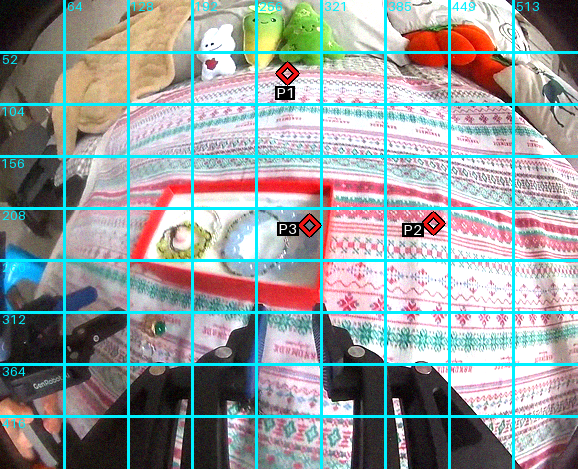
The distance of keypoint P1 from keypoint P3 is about 35.3 cm.
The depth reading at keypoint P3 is 17.2 cm.
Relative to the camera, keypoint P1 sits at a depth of 32.0 cm.
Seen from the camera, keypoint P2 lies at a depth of 18.5 cm.
